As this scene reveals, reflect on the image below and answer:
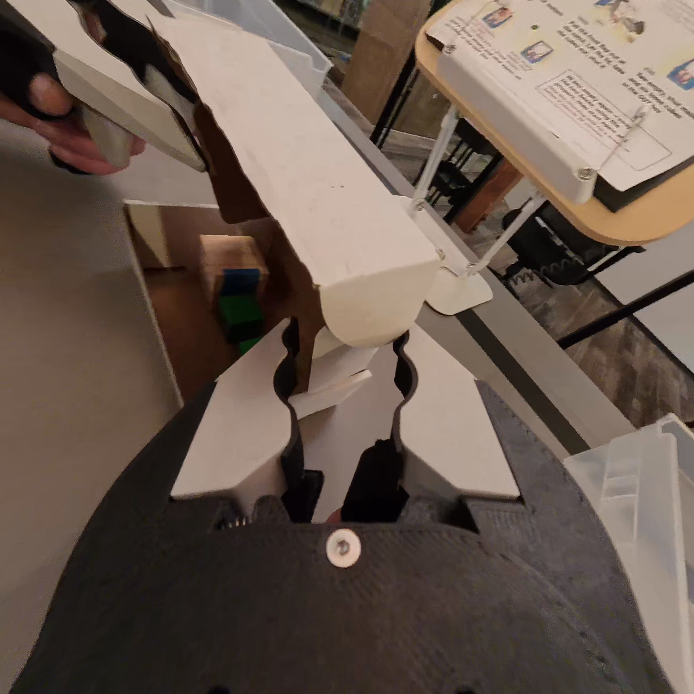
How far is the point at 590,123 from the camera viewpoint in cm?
26.4

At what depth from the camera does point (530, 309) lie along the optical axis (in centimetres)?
237.5

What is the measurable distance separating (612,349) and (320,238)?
3.613 meters

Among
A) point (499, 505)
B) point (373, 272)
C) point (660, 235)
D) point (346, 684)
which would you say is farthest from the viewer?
point (660, 235)

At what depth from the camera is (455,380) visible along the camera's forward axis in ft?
0.305

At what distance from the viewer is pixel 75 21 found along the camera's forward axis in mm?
134

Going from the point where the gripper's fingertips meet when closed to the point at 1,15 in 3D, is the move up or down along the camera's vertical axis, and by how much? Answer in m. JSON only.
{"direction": "up", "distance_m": 0.119}

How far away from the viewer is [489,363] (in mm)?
353

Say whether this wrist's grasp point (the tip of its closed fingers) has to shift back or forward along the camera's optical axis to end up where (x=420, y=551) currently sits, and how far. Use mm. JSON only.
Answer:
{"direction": "back", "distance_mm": 103}

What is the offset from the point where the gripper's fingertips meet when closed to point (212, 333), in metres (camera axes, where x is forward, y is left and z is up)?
(0.060, 0.099, -0.005)

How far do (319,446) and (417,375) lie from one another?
134 millimetres

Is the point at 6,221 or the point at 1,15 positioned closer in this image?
the point at 1,15

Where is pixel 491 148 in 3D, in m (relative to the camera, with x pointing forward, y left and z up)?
(1.627, -0.809, 1.112)

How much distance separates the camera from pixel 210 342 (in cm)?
20.8

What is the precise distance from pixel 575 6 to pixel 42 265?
52.4 centimetres

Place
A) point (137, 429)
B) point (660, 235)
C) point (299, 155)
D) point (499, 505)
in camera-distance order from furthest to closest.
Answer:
point (660, 235) → point (137, 429) → point (299, 155) → point (499, 505)

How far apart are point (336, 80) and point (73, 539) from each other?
13.801ft

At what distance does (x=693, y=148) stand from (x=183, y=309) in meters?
0.438

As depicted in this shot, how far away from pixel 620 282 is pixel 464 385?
4.662 metres

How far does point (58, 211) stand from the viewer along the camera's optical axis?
0.211 metres

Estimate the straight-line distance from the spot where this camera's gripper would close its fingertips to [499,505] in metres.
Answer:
0.109

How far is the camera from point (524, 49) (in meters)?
0.295

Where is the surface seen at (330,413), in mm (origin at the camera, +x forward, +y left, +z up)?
(223, 13, -51)

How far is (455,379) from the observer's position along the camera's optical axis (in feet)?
0.305

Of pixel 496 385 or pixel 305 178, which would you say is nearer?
pixel 305 178

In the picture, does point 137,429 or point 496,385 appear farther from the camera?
point 496,385

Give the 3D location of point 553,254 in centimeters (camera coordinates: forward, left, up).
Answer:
(142.3, -101.1, 45.3)
